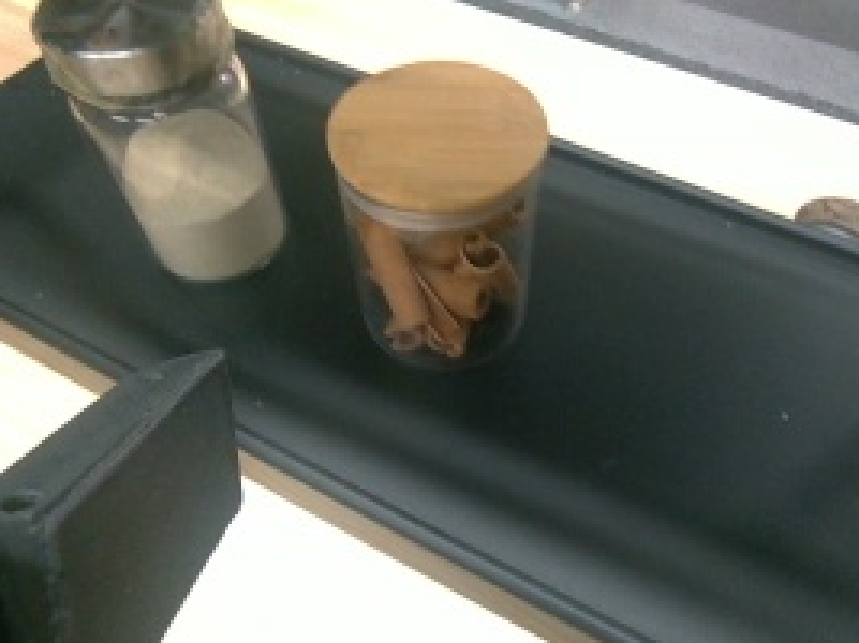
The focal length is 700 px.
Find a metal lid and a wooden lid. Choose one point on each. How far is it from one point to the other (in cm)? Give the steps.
Metal lid: pixel (130, 24), depth ~ 21.1 cm
Wooden lid: pixel (439, 139), depth ~ 21.0 cm
Difference in the image plane ~ 10.1 cm
Depth difference = 21.1 - 21.0 = 0.1 cm
Total distance = sqrt(difference in the image plane**2 + depth difference**2) = sqrt(10.1**2 + 0.1**2) = 10.1 cm
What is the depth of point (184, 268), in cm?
28.0
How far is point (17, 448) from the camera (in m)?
0.258
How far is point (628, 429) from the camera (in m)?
0.253
